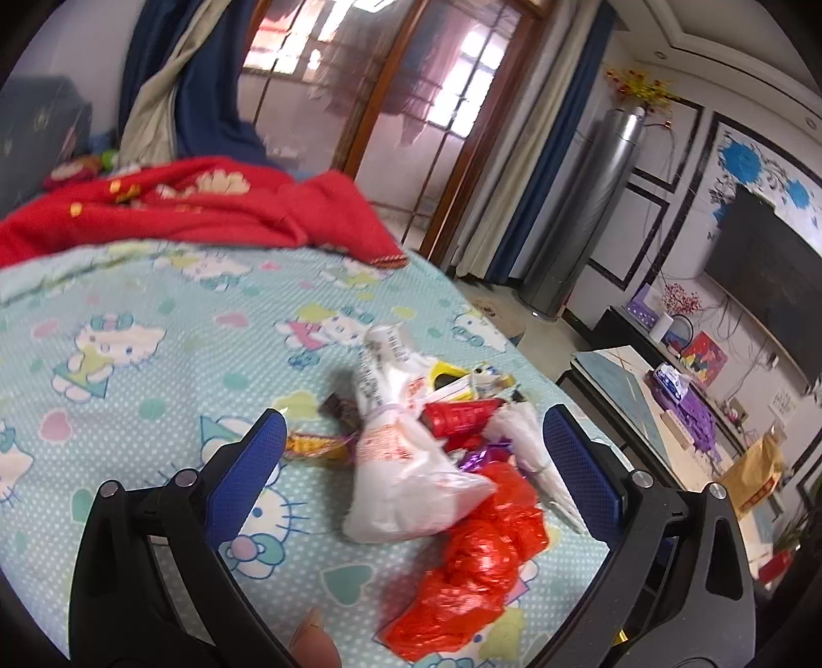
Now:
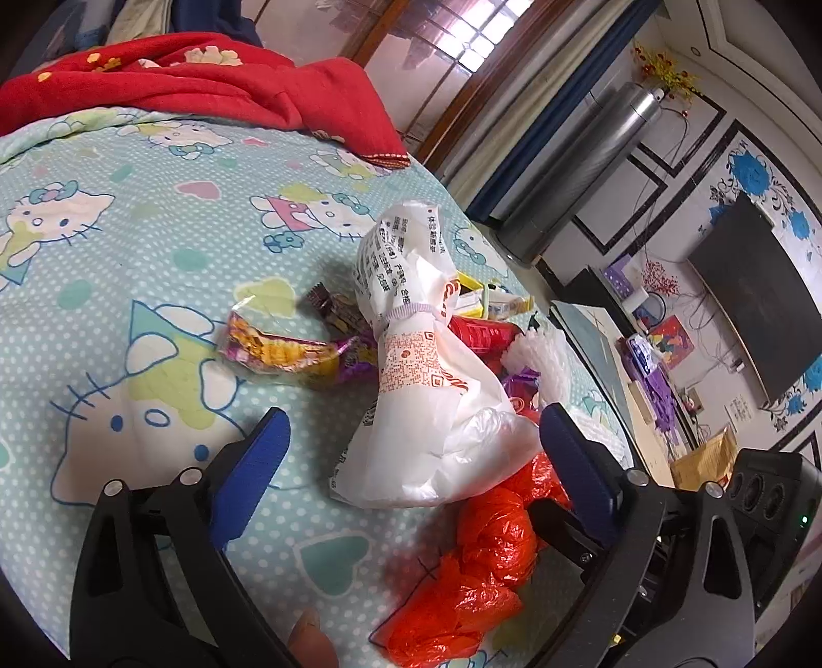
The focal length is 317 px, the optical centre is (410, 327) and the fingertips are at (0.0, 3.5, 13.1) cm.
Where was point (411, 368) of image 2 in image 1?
[370, 450]
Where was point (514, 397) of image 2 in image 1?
[492, 460]
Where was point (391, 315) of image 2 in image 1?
[369, 415]
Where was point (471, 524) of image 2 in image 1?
[450, 547]
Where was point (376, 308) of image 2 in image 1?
[361, 410]
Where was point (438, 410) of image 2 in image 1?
[386, 475]
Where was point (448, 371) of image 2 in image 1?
[406, 448]
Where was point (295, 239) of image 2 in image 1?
[312, 357]
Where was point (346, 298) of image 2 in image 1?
[352, 403]
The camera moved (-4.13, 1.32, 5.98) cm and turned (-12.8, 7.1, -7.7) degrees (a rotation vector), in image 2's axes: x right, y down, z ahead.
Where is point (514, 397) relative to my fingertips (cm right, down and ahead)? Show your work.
Match in image 1: (492, 460)
Lens distortion: small
With the camera's turn undone = (492, 460) rotated by (12.8, -7.1, 7.7) degrees = (435, 387)
Disparity in x = 435 − 514 = -79 px
Pixels from centre = 435 − 410 = 25 px
Depth = (focal length × move right − pixels from centre × move ahead) / disparity = (317 × (-4.13) − 25 × 5.98) / (-79) = (-1309.21 − 149.5) / (-79) = -1458.71 / (-79) = 18.5 cm
Right of the camera ≈ 6.4 cm
Down from the camera ≈ 4.3 cm
From the fingertips = (right, down, depth) − fingertips = (6.4, 4.3, 18.5) − (0.0, 3.5, 13.1) = (6.4, 0.8, 5.4) cm
If I closed now, would that point be between the fingertips? no
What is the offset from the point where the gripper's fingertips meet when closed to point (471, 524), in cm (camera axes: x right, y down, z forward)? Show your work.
Match in image 1: (450, 547)
Lens distortion: too large to triangulate
Depth ≈ 11.4 cm
Right of the camera ≈ 2.6 cm
Down from the camera ≈ 8.3 cm
From the fingertips = (right, down, depth) − fingertips = (2.6, 8.3, 11.4) − (0.0, 3.5, 13.1) = (2.6, 4.8, -1.7) cm
If I closed now, would that point be between the fingertips? no
